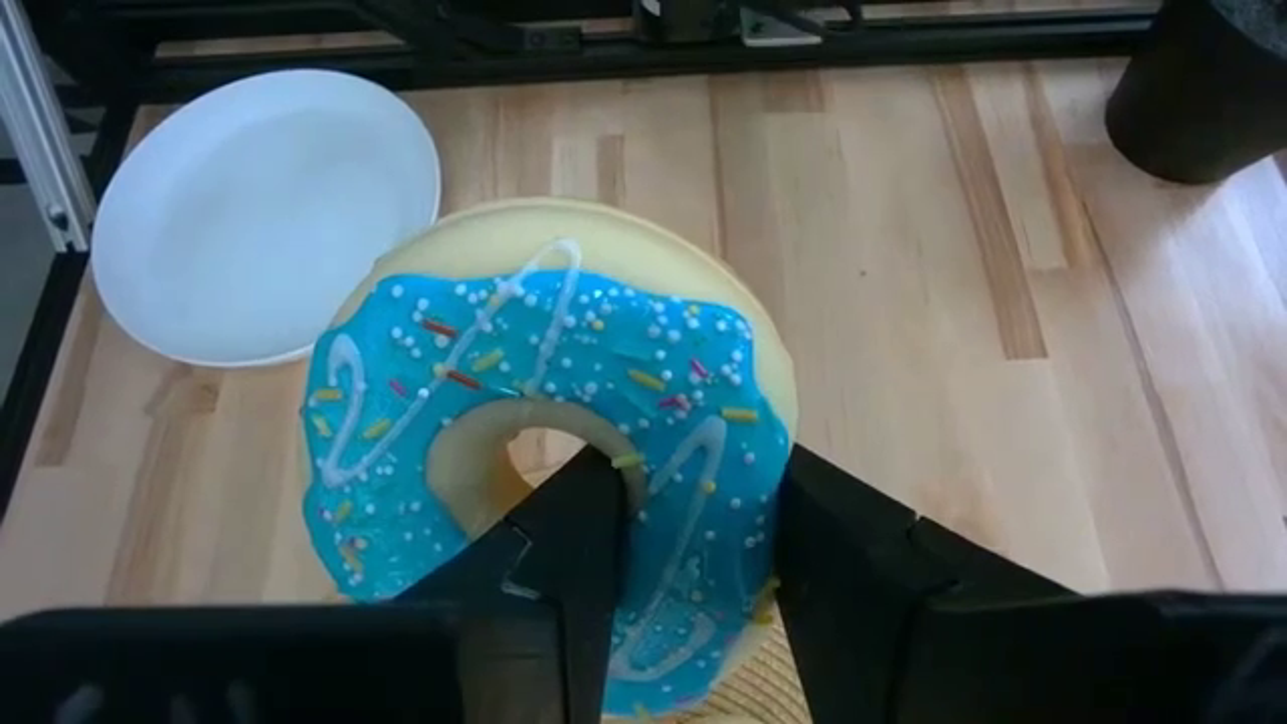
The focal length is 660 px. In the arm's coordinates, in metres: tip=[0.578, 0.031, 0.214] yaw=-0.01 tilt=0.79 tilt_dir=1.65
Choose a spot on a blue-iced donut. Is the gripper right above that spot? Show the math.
Blue-iced donut: pixel (547, 318)
Where the gripper would land: (704, 470)
Gap right in the picture ≈ -0.019 m
Gap up in the picture ≈ 0.011 m
Picture right, in the arm's axes = (cos(yaw), sin(yaw)) = (cos(-0.01), sin(-0.01)) = (1.000, -0.010)
Picture up, in the arm's axes = (-sin(yaw), cos(yaw)) = (0.010, 1.000)
Move = gap right × picture right + gap up × picture up = -0.019 × (1.000, -0.010) + 0.011 × (0.010, 1.000) = (-0.019, 0.011) m
Goal = tip + move = (0.578, 0.031) + (-0.019, 0.011) = (0.559, 0.042) m
Length of the move = √((-0.019)² + 0.011²) = 0.022 m
Lined up (within 0.02 m)? 0.022 ≥ 0.02, so no
